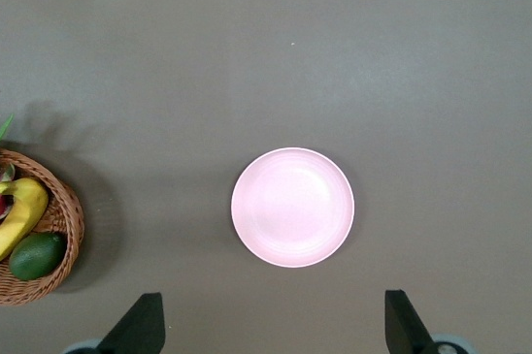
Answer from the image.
Sideways adjustment for the pink plate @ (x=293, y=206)? Use millimetres. Tell me briefly.
=> From here, 6 millimeters right.
